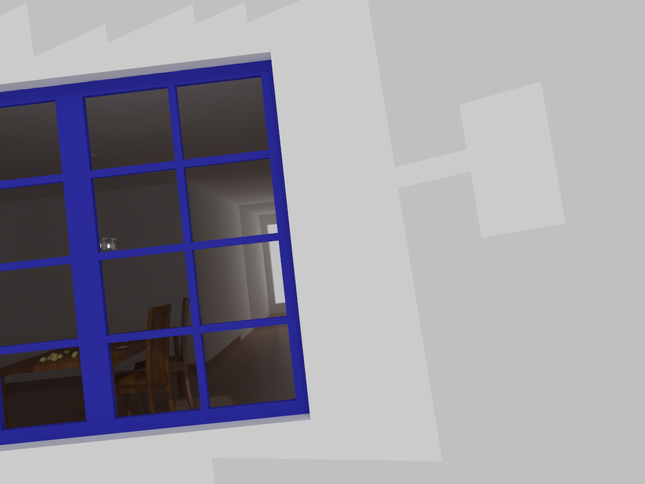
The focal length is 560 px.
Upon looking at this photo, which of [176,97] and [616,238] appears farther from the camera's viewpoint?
[176,97]

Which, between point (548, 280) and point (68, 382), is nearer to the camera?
point (548, 280)

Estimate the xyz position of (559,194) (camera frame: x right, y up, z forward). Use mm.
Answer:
(905, 182, 2133)

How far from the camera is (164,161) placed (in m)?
5.87

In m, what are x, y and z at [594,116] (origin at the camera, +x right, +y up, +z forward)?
(1.04, 0.48, 2.13)

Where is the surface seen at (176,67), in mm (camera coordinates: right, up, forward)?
(-584, 698, 2229)

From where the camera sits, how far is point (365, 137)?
216cm

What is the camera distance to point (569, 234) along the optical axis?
2.13m

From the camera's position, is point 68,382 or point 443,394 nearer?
point 443,394

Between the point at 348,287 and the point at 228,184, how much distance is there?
6.24 metres

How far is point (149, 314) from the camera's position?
4.48m

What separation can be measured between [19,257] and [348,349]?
266 inches

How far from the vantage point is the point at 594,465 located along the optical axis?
83.0 inches

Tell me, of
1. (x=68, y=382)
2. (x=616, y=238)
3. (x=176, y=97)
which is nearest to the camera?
(x=616, y=238)

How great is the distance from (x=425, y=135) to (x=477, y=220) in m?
0.38

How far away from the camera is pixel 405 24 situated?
216 centimetres

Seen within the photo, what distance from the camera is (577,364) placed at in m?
2.12

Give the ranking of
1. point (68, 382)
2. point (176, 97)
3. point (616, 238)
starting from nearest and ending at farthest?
point (616, 238) < point (176, 97) < point (68, 382)

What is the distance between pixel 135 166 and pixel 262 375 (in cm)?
472

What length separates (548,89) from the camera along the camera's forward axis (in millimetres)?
2142

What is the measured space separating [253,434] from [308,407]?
0.24 m

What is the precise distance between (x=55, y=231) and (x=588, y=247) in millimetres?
7034

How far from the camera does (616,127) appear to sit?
2.13m
